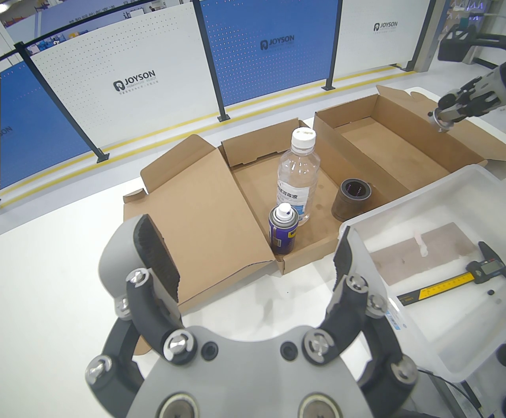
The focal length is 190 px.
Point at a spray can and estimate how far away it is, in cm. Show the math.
Pixel: (283, 218)
Edges: (269, 228), (296, 228)
Span in pixels = 296 - 269 = 27 px
Actual span ≈ 3.9 cm
Depth = focal length * actual span / span in pixels = 190 * 3.9 / 27 = 27.4 cm
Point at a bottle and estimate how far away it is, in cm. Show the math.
Pixel: (299, 164)
Edges: (277, 172), (317, 178)
Span in pixels = sqrt((317 - 277)^2 + (178 - 172)^2) = 40 px
Actual span ≈ 5.9 cm
Depth = focal length * actual span / span in pixels = 190 * 5.9 / 40 = 28.0 cm
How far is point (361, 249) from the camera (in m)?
0.102
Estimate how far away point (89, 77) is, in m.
1.576
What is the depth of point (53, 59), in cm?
138.0
